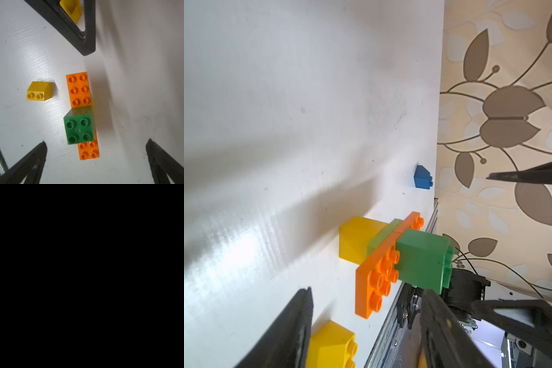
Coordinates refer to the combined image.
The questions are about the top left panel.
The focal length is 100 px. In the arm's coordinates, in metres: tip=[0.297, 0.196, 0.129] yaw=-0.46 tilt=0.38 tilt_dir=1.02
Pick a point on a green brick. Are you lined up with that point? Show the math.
Green brick: pixel (79, 127)
Spot straight below the gripper: (93, 135)
Error right in the picture: about -0.017 m
Error up in the picture: about 0.009 m
Picture right, in the arm's axes = (cos(yaw), sin(yaw)) = (cos(-0.46), sin(-0.46)) = (0.896, -0.444)
Picture up, in the arm's axes = (-sin(yaw), cos(yaw)) = (0.444, 0.896)
Move = error right * picture right + error up * picture up = -0.017 * (0.896, -0.444) + 0.009 * (0.444, 0.896) = (-0.011, 0.016) m
New position = tip + move = (0.297, 0.196) + (-0.011, 0.016) = (0.286, 0.212) m
Distance to move = sqrt((-0.011)^2 + 0.016^2) = 0.019 m
Lined up (within 0.02 m)? 0.019 < 0.02, so yes
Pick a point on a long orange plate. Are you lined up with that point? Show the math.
Long orange plate: pixel (78, 89)
Spot straight below the gripper: (93, 135)
Error right in the picture: about -0.021 m
Error up in the picture: about 0.047 m
Picture right, in the arm's axes = (cos(yaw), sin(yaw)) = (cos(-0.46), sin(-0.46)) = (0.896, -0.444)
Picture up, in the arm's axes = (-sin(yaw), cos(yaw)) = (0.444, 0.896)
Move = error right * picture right + error up * picture up = -0.021 * (0.896, -0.444) + 0.047 * (0.444, 0.896) = (0.002, 0.051) m
New position = tip + move = (0.297, 0.196) + (0.002, 0.051) = (0.299, 0.247) m
Distance to move = sqrt(0.002^2 + 0.051^2) = 0.051 m
Lined up (within 0.02 m)? 0.051 >= 0.02, so no
